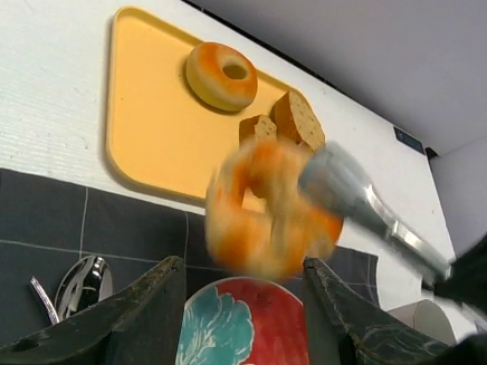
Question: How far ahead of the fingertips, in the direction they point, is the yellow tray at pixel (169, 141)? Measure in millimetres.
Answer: roughly 267 mm

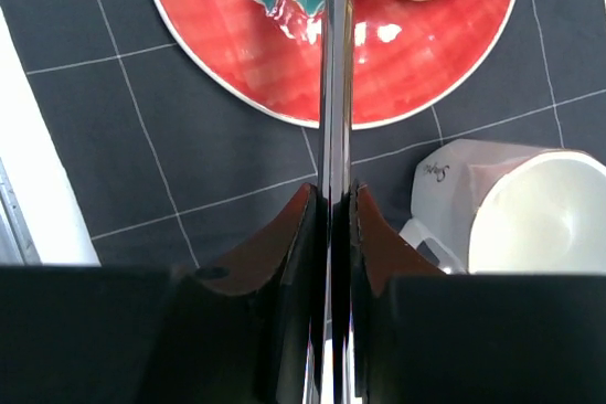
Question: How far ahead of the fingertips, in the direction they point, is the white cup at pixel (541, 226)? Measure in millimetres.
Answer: roughly 29 mm

